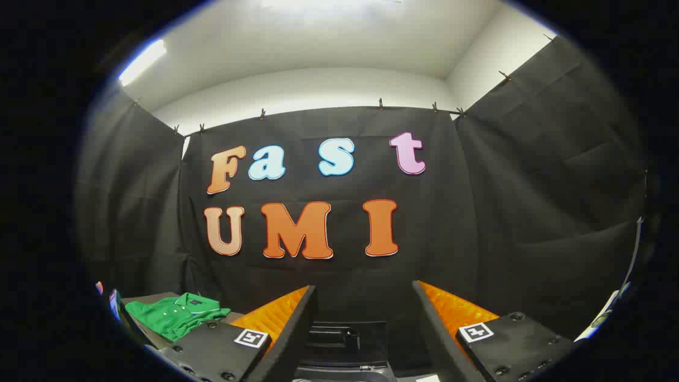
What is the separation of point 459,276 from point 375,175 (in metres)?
0.79

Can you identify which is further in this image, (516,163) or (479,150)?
(479,150)

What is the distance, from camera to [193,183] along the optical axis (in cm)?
119.8

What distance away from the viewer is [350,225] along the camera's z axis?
0.99 metres

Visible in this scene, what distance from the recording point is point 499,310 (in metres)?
0.56

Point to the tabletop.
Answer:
(151, 298)

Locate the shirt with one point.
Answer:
[175,314]

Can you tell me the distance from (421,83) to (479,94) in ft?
2.69

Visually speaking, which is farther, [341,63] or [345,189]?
[341,63]

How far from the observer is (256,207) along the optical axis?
1.07m

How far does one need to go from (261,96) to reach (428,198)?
2231 mm

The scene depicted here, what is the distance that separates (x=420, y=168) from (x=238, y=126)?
4.385 feet

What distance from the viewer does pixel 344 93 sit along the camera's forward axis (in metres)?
2.00

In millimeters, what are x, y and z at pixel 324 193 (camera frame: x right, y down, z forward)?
(-83, 16, 1056)

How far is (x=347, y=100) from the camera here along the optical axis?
1.96 metres

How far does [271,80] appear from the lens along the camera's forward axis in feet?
6.90

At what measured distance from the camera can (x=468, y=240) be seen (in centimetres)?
87.6

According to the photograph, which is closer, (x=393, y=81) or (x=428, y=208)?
(x=428, y=208)

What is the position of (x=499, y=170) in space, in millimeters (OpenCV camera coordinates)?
(847, -154, 811)
